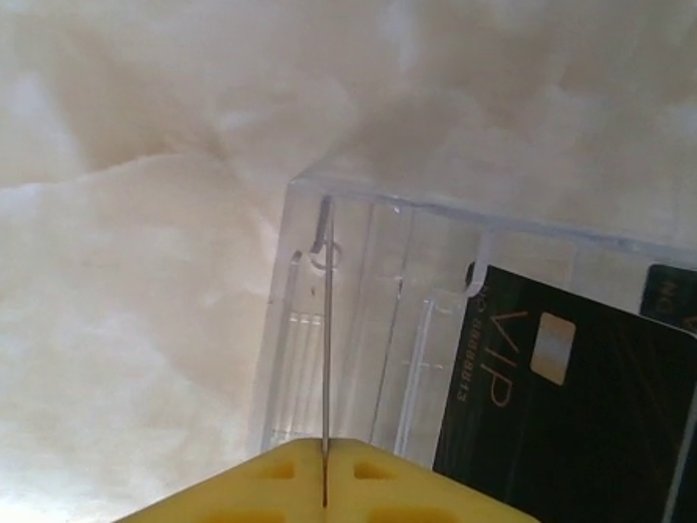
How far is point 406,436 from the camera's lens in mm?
162

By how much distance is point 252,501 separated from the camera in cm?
7.3

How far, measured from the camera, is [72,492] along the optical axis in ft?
0.50

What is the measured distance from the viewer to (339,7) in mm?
142

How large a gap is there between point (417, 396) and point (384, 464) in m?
0.08

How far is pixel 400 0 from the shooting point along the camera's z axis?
0.473 feet

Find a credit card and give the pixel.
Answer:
(558, 420)

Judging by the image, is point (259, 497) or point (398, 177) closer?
point (259, 497)

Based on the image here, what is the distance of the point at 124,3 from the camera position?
13.6cm

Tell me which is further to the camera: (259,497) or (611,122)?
(611,122)

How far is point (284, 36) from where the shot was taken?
142 millimetres

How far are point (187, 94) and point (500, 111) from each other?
7.6cm

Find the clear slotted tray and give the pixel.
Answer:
(362, 224)

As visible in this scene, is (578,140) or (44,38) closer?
(44,38)

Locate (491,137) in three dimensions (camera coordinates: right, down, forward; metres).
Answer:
(0.035, -0.031, 0.153)

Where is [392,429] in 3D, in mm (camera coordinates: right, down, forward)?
(11, 43, 162)

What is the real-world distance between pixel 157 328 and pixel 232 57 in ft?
0.22

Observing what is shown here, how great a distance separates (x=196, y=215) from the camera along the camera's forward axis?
146mm

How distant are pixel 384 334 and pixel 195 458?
0.06m
